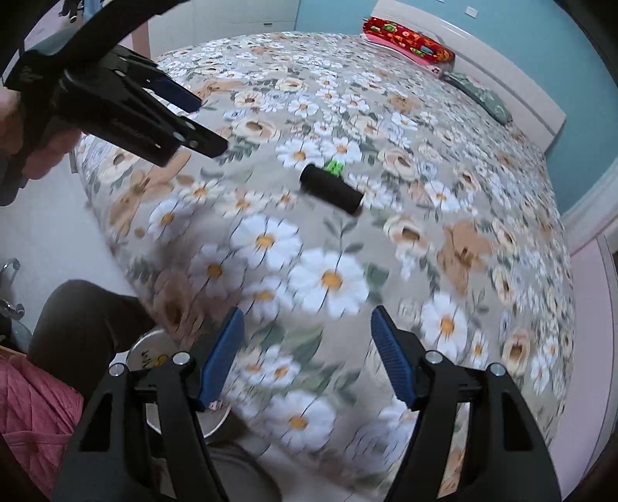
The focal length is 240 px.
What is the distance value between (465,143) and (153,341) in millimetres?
985

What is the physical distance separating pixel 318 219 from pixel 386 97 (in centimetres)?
54.6

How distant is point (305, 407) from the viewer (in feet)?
0.63

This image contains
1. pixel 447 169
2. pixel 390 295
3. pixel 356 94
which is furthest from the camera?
pixel 356 94

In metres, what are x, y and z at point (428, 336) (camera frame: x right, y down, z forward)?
(0.136, 0.093, 0.229)

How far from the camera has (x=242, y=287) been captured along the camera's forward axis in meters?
0.22

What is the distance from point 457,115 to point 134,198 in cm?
107.5

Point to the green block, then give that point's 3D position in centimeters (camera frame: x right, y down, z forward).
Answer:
(335, 166), at (4.3, -12.9, 33.5)

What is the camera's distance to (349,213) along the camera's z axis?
0.989ft

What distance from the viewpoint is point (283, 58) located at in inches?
24.76

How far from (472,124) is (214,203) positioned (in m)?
1.03

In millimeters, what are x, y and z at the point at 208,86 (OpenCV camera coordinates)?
(-239, -408, 436)

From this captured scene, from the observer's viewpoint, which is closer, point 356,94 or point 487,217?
point 487,217

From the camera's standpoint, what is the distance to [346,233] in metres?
0.28

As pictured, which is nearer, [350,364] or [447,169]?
[350,364]

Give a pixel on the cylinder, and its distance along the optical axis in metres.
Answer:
[331, 188], 0.291 metres

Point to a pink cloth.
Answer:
[34, 402]

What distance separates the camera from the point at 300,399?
194 millimetres

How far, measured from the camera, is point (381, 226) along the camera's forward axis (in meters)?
0.30

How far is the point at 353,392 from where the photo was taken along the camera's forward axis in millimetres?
194
